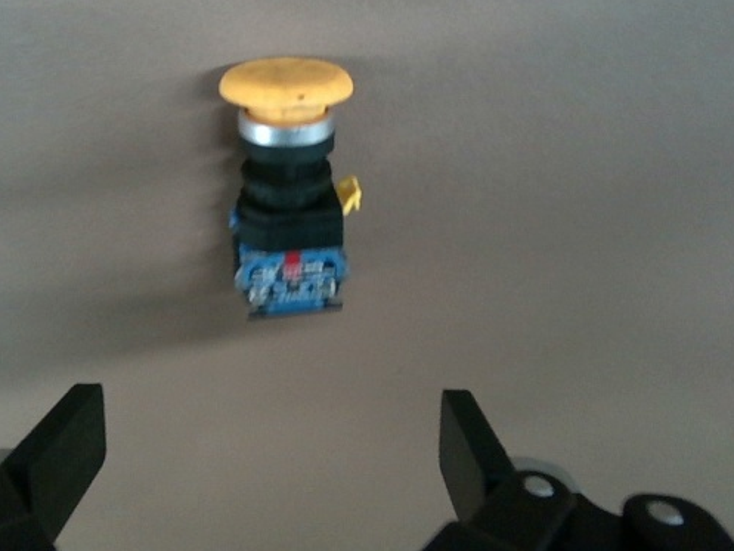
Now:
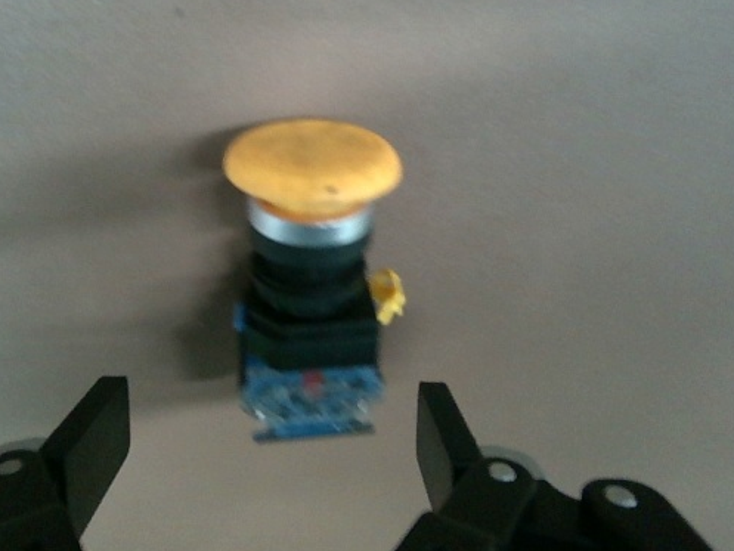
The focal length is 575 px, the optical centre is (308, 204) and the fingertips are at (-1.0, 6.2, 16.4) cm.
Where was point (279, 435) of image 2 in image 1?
[267, 311]
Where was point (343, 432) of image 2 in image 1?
[318, 308]
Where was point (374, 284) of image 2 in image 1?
[340, 189]
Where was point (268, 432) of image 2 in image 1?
[258, 309]
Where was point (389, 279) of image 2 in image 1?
[351, 182]
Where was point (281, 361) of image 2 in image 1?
[267, 244]
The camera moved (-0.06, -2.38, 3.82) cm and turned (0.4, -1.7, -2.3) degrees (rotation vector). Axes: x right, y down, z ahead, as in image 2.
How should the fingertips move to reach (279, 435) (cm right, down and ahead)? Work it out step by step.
Match in image 1: (267, 311)
Lens distortion: small
Corrected for the turn = (267, 311) rotated by (-0.4, 1.7, 2.3) degrees = (280, 314)
Shift in y = 314 - 435 = -121 px
Pixels from centre = 314 - 204 = 110 px
Depth = (focal length * move down - pixels from centre * move ahead) / shift = (575 * (-2.38) - 110 * 3.82) / (-121) = (-1368.5 - 420.2) / (-121) = -1788.7 / (-121) = 14.8 cm
Right of the camera = (x - centre x) * depth / focal length = (279 - 308) * 14.8 / 575 = -0.7 cm
Down from the camera = (y - centre y) * depth / focal length = (435 - 204) * 14.8 / 575 = 5.9 cm
Offset = (right, down, depth) - fingertips = (-0.7, 5.9, 14.8) - (-1.0, 6.2, 16.4) = (0.3, -0.3, -1.6) cm
Between the fingers? yes
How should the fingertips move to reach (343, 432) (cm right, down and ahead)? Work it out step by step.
Match in image 1: (318, 308)
Lens distortion: small
Corrected for the turn = (318, 308) rotated by (-0.4, 1.7, 2.3) degrees = (331, 313)
Shift in y = 313 - 432 = -119 px
Pixels from centre = 313 - 204 = 109 px
Depth = (focal length * move down - pixels from centre * move ahead) / shift = (575 * (-2.38) - 109 * 3.82) / (-119) = (-1368.5 - 416.38) / (-119) = -1784.88 / (-119) = 15.0 cm
Right of the camera = (x - centre x) * depth / focal length = (343 - 308) * 15.0 / 575 = 0.9 cm
Down from the camera = (y - centre y) * depth / focal length = (432 - 204) * 15.0 / 575 = 5.9 cm
Offset = (right, down, depth) - fingertips = (0.9, 5.9, 15.0) - (-1.0, 6.2, 16.4) = (1.9, -0.3, -1.4) cm
Between the fingers? yes
